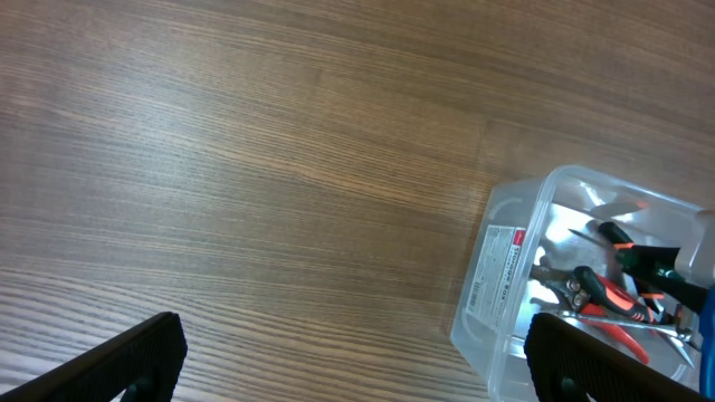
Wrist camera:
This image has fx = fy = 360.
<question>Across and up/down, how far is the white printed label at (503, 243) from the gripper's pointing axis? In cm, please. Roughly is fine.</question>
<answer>Shift 12 cm to the right and 9 cm down.</answer>
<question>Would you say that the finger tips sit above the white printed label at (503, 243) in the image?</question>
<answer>No.</answer>
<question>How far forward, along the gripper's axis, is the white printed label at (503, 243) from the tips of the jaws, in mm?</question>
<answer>175 mm along the approach axis.</answer>
